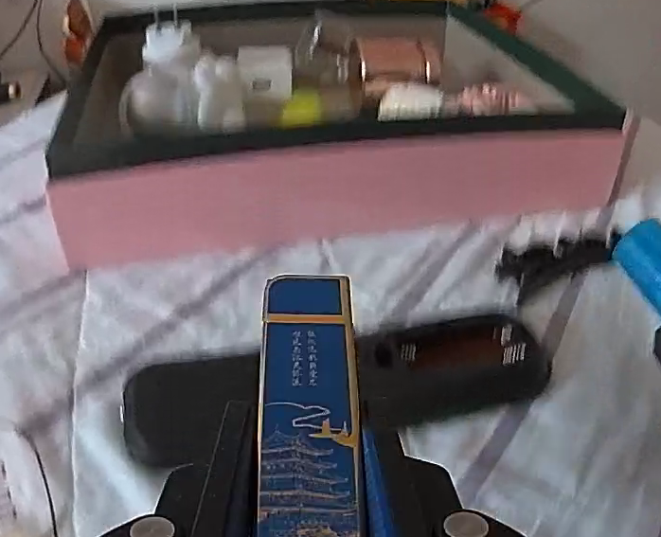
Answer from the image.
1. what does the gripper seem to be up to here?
it seems to be picking up or moving a small decorated item above a table, maybe to put it in the box.
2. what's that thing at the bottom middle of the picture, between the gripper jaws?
it's a slim rectangular item that looks like a lighter, with a gold pagoda drawing on it.
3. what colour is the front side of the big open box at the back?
pink
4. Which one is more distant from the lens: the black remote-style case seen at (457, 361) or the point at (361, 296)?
When the black remote-style case seen at (457, 361) and the point at (361, 296) are compared by camera distance, the farther is the point at (361, 296).
